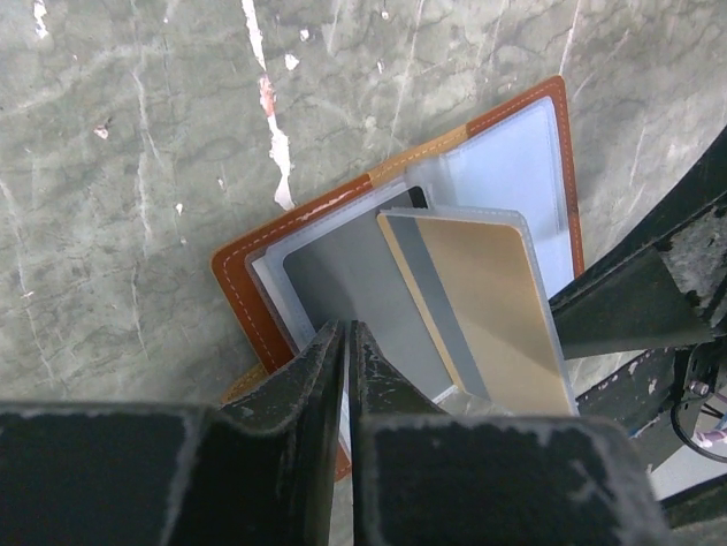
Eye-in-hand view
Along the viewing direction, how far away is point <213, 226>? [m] 0.130
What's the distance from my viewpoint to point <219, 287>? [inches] 5.3
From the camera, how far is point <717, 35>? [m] 0.244
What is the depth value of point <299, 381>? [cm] 9.2
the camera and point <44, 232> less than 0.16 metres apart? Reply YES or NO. YES
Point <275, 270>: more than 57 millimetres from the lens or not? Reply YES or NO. YES
